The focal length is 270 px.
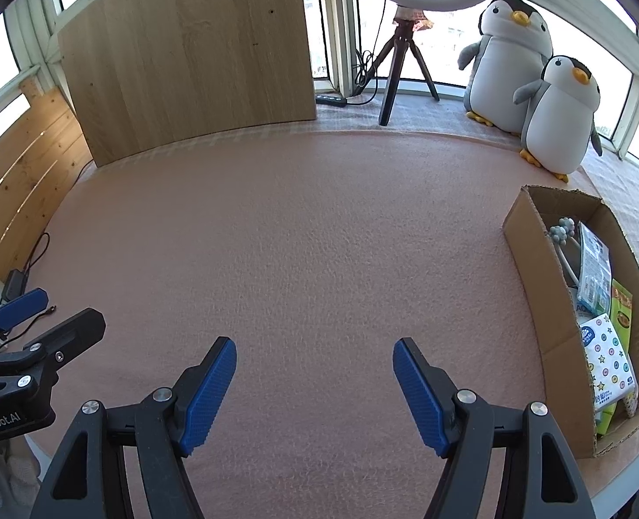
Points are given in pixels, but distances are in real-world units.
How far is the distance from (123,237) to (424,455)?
429 millimetres

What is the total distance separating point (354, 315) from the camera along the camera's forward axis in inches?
8.69

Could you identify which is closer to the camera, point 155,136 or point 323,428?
point 323,428

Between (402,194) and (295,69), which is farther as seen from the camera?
(295,69)

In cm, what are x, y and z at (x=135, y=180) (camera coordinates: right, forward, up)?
(-33.6, 39.7, 15.0)

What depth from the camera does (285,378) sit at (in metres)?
0.195

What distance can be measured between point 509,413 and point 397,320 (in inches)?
6.01

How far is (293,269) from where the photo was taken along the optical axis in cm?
25.2

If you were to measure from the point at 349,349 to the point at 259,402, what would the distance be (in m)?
0.083

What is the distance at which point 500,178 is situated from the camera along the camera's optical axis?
30.6 centimetres

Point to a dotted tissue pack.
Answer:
[608,361]

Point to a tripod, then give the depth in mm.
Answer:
[400, 63], 336 mm

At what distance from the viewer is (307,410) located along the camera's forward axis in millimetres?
180

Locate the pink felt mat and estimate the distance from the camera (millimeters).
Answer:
(303, 229), 278 millimeters

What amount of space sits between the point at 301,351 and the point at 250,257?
0.110 meters

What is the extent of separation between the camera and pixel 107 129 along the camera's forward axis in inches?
16.18

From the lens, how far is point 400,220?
0.274m

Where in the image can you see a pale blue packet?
[595, 269]

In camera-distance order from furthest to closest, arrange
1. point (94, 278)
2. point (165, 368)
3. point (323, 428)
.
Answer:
point (94, 278)
point (165, 368)
point (323, 428)

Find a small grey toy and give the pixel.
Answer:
(560, 233)

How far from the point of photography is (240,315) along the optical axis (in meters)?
0.230

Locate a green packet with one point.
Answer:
(622, 313)

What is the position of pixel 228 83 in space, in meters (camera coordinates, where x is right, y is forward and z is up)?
(-0.153, 0.371, 0.303)
